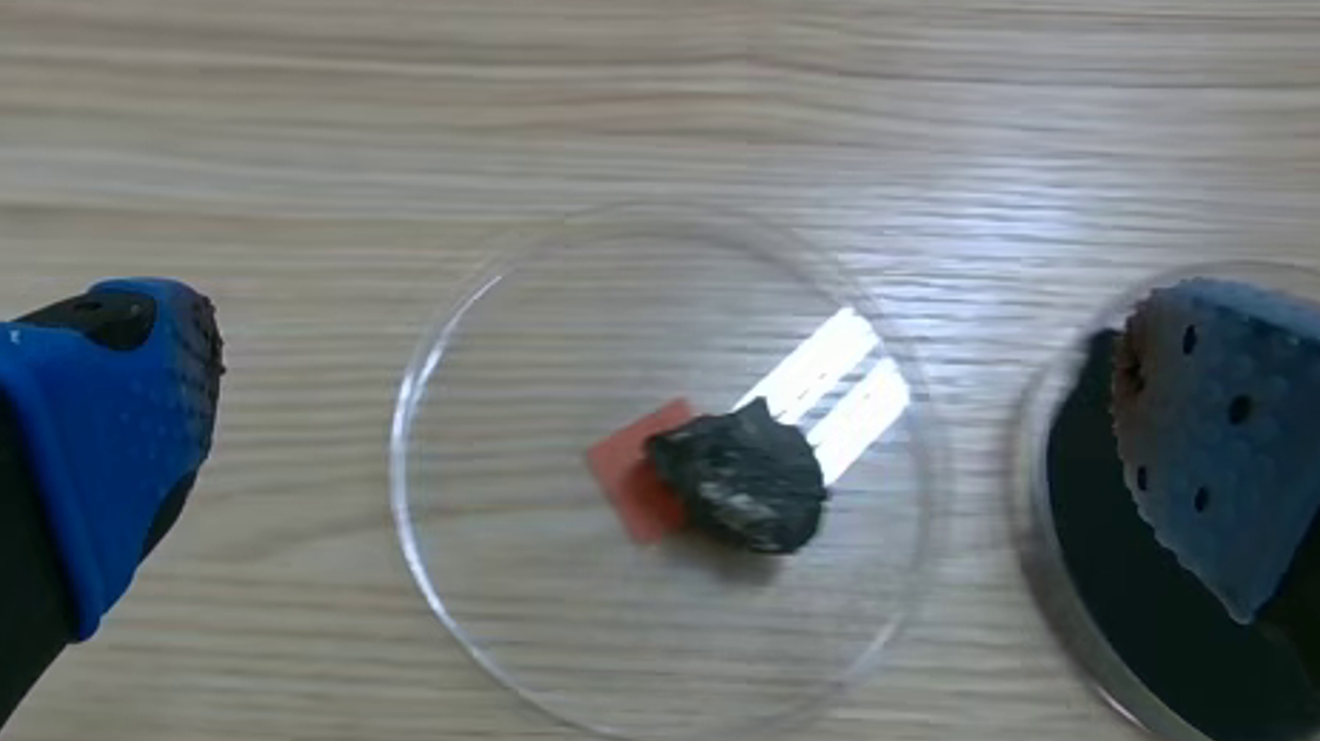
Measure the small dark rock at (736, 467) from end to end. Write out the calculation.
Real size ≈ 2.5 cm
Endpoints: (711, 416), (780, 554)
Apparent size = √((780 − 711)² + (554 − 416)²) = 154 px
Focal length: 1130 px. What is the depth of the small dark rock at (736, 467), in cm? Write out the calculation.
Distance from the camera = focal length × real size / apparent size = 1130 × 2.5 / 154 = 18.3 cm
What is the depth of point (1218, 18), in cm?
24.2
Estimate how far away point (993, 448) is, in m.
0.200
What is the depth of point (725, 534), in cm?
19.2
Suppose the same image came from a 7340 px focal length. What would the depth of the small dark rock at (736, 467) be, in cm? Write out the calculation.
Distance from the camera = focal length × real size / apparent size = 7340 × 2.5 / 154 = 119.2 cm
